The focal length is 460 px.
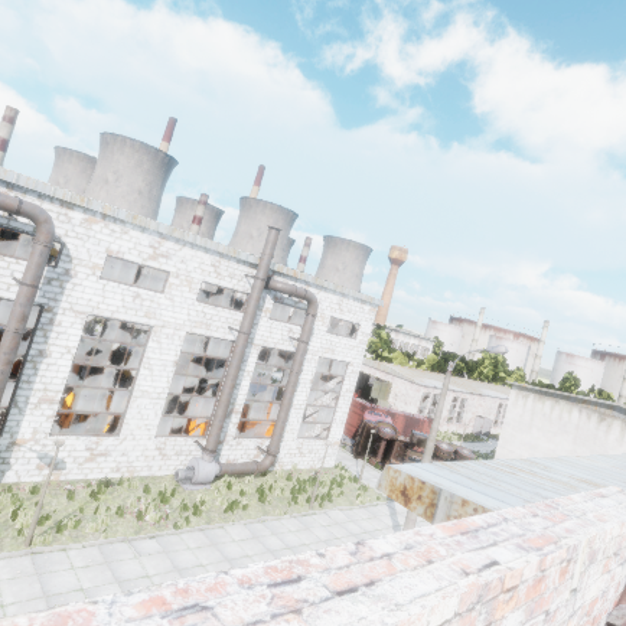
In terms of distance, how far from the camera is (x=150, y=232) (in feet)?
66.0

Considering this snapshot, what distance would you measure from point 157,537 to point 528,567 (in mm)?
18870

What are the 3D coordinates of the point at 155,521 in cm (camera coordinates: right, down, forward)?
(-604, 793, 1863)

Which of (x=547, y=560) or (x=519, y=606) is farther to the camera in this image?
(x=547, y=560)

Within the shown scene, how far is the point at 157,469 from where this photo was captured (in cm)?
2278

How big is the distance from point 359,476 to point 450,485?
1025 inches

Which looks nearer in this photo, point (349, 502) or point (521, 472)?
point (521, 472)

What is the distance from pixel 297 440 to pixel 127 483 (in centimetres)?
1048

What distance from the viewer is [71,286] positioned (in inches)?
731

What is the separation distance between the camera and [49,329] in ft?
60.4

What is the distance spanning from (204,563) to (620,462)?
1382 centimetres

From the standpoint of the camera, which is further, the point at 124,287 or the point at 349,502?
the point at 349,502

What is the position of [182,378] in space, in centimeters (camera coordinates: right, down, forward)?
(-1161, 572, 4222)

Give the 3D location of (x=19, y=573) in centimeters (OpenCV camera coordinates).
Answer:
(-845, 745, 1421)

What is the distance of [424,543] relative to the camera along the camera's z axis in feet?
5.37

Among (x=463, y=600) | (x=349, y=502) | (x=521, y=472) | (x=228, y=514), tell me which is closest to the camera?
(x=463, y=600)

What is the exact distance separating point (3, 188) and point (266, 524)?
1702 centimetres

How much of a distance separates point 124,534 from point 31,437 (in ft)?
17.9

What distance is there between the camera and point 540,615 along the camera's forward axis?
189 cm

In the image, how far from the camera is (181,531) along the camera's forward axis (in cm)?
1854

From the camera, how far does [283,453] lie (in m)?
27.9

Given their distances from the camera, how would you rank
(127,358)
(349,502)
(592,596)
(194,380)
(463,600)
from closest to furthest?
1. (463,600)
2. (592,596)
3. (349,502)
4. (127,358)
5. (194,380)

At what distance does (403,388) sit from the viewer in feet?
165
